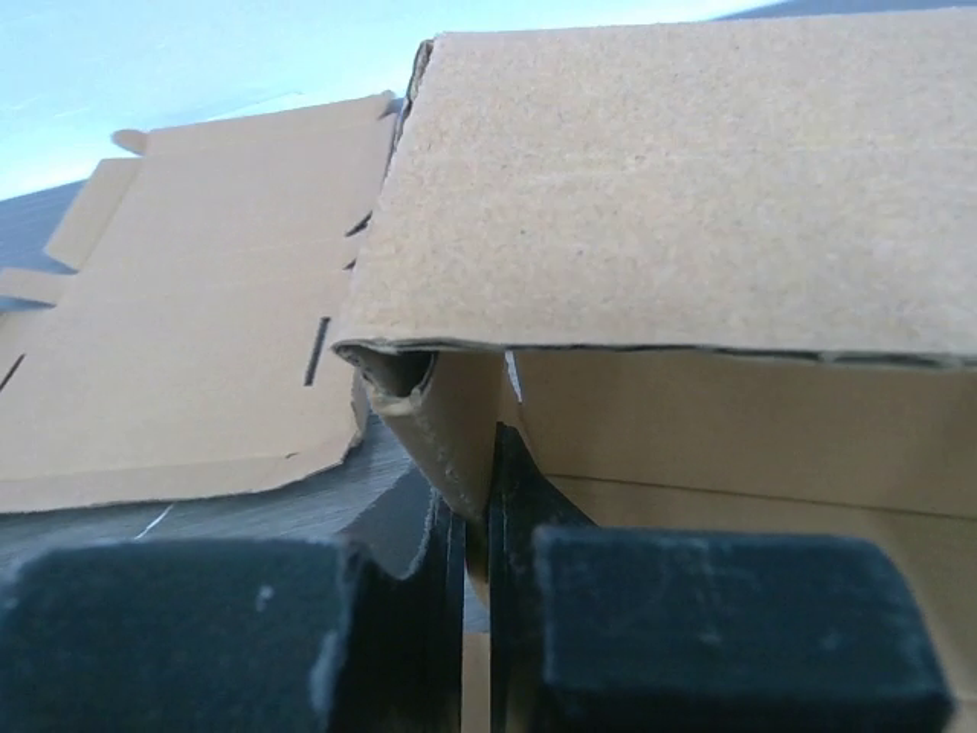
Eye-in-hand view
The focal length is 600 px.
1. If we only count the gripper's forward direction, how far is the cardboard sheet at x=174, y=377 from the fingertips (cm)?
12.3
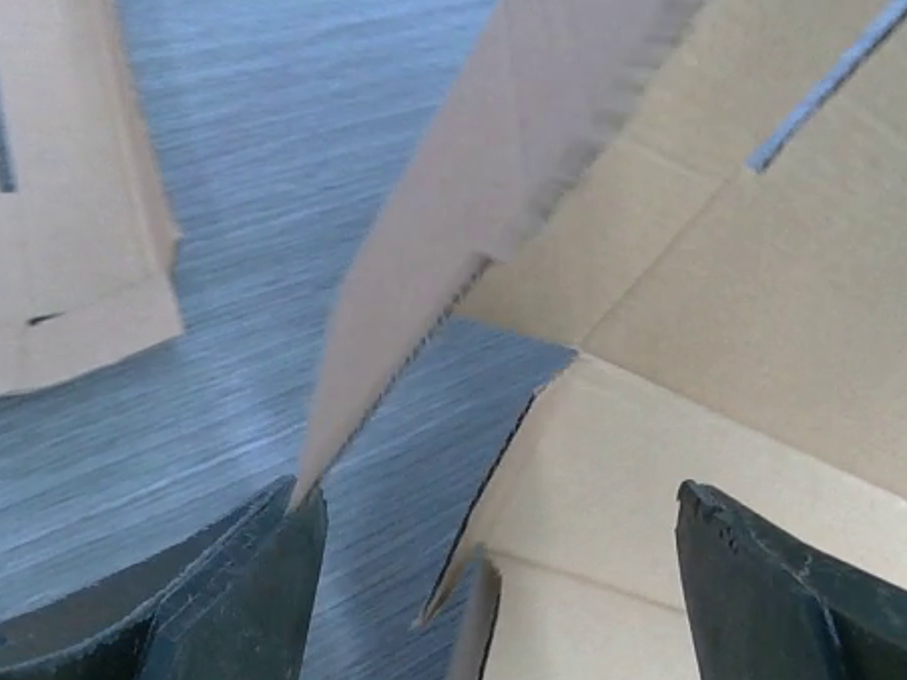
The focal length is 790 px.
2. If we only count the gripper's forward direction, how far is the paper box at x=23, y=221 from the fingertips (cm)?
10.7
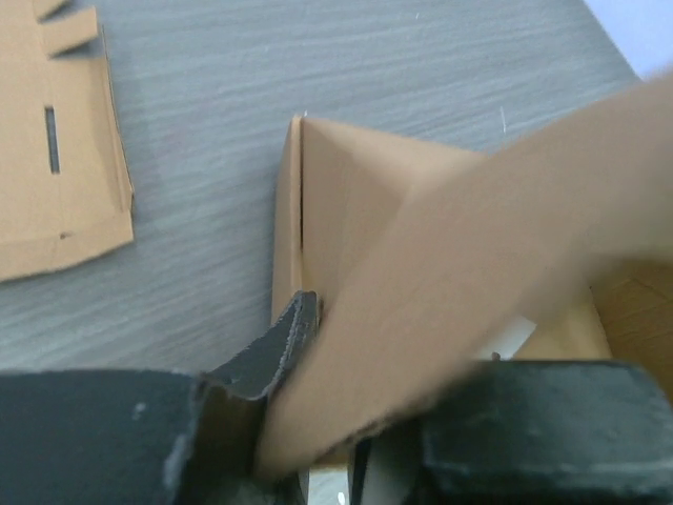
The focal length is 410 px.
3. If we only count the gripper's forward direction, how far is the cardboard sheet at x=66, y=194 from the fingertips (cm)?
9.8
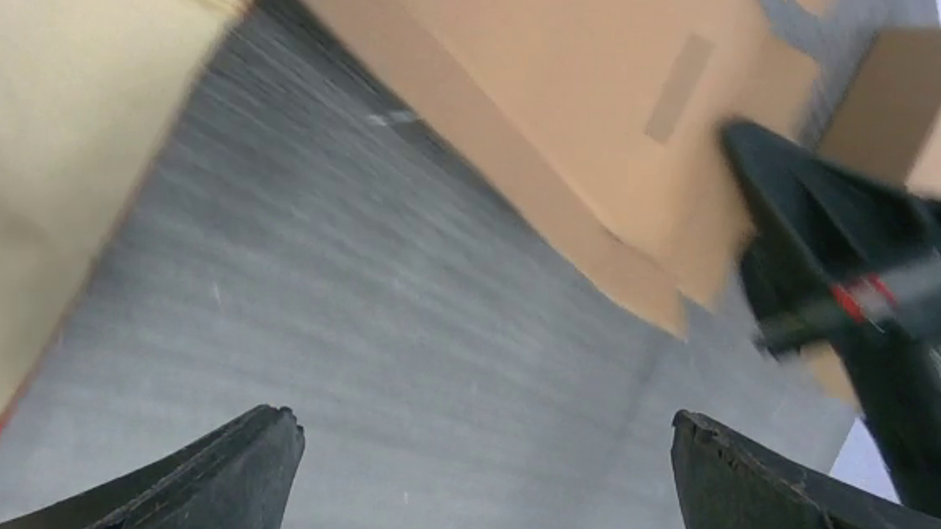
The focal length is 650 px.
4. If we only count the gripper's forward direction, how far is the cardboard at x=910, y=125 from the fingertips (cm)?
27.2
